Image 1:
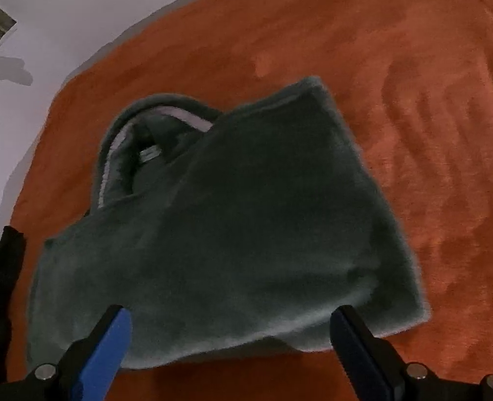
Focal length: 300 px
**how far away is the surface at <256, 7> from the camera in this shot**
Around 60 cm.

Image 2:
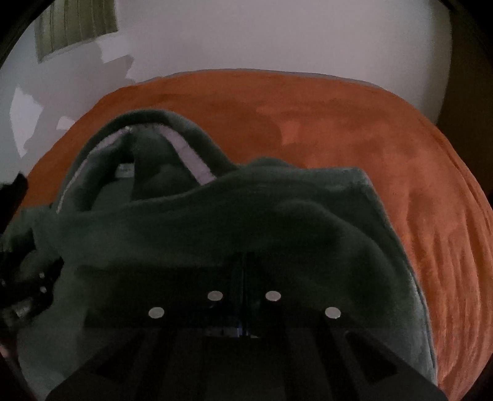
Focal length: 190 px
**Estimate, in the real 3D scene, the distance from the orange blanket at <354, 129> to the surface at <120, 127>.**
roughly 41 cm

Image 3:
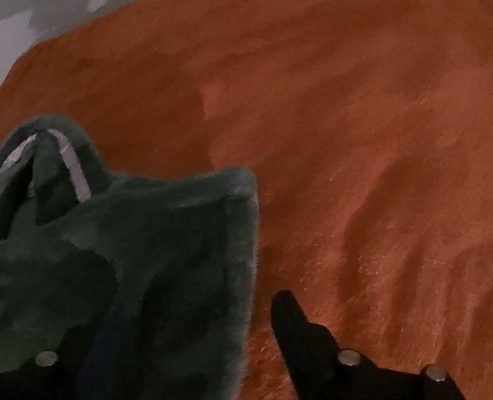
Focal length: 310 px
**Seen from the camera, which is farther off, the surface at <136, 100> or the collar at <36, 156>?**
The surface at <136, 100> sits farther back.

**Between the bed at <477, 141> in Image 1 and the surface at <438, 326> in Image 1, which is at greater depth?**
My answer is the bed at <477, 141> in Image 1.

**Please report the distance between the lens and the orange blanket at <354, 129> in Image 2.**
31 cm or so.

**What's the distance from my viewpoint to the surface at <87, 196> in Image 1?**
It's about 60 cm away.

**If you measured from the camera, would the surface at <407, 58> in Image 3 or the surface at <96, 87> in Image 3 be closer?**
The surface at <407, 58> in Image 3.

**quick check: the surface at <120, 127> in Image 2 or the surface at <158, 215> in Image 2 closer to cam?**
The surface at <158, 215> in Image 2 is in front.

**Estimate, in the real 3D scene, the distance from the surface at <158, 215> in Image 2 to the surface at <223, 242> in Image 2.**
Best guess: 6 cm.

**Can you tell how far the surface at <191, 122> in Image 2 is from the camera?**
Approximately 20 cm.

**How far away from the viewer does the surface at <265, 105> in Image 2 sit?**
Around 37 cm.

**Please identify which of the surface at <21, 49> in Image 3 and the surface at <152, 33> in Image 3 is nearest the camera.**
The surface at <152, 33> in Image 3, I think.

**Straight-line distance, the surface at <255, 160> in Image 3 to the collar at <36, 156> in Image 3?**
Roughly 28 cm.

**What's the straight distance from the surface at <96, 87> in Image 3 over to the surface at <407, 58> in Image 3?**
Around 51 cm.

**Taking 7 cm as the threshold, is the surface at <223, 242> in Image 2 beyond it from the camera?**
Yes

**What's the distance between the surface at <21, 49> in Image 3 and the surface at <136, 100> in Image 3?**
87 cm

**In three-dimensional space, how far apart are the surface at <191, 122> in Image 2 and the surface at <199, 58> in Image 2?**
Close to 84 cm.

